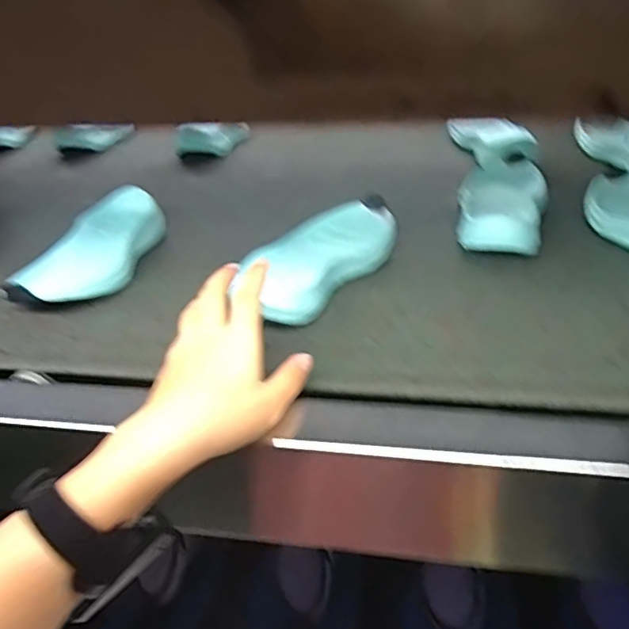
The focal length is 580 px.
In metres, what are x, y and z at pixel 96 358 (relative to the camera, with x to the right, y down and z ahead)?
(-0.169, 0.034, 0.448)

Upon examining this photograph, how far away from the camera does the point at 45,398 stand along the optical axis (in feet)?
1.317

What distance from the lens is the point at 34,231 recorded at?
772mm

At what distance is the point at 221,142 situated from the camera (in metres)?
0.858

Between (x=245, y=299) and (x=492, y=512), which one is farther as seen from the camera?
(x=492, y=512)

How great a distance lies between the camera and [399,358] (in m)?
0.427

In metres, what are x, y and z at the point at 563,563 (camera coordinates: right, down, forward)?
(0.304, 0.304, 0.708)

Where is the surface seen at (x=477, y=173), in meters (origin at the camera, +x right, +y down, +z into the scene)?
(0.188, -0.162, 0.668)

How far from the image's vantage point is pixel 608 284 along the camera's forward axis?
1.616 feet

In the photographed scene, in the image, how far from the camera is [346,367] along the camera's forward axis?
420mm

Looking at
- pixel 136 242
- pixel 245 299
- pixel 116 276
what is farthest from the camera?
pixel 136 242

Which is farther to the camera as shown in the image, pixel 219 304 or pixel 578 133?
pixel 578 133

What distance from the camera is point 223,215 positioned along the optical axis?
73.3 centimetres

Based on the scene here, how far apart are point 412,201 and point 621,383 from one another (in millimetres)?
382

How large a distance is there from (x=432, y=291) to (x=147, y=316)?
24.9 centimetres

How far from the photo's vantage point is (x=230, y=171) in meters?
0.823

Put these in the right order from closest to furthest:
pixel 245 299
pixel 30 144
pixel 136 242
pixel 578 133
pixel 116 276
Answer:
pixel 245 299, pixel 116 276, pixel 136 242, pixel 578 133, pixel 30 144

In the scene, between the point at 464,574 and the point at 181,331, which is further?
the point at 464,574

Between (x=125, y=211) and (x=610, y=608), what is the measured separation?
2.398 feet

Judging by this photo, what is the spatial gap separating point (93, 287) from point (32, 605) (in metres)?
0.288

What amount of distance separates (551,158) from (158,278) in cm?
49.4

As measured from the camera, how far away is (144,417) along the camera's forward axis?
326mm

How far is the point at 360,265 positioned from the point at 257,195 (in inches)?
12.19
